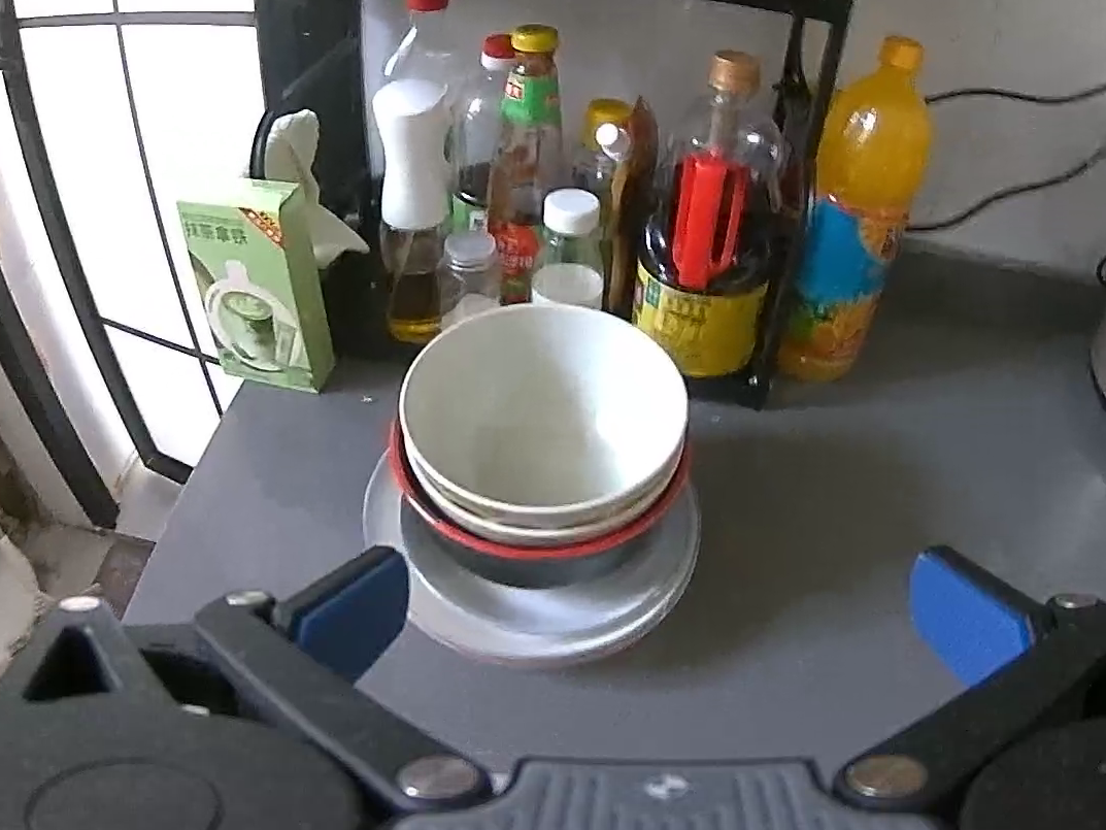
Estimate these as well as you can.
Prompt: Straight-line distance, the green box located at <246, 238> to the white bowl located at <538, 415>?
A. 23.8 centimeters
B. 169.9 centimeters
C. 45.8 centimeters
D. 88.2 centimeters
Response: A. 23.8 centimeters

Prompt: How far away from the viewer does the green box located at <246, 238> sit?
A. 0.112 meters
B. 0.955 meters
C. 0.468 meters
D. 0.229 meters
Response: C. 0.468 meters

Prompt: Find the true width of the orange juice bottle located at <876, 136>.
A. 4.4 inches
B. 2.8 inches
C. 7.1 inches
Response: B. 2.8 inches

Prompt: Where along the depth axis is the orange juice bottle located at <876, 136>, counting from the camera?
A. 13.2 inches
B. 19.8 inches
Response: B. 19.8 inches

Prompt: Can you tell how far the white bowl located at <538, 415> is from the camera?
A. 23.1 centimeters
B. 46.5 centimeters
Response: B. 46.5 centimeters

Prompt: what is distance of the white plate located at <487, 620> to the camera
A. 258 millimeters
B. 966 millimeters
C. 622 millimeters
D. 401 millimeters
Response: D. 401 millimeters

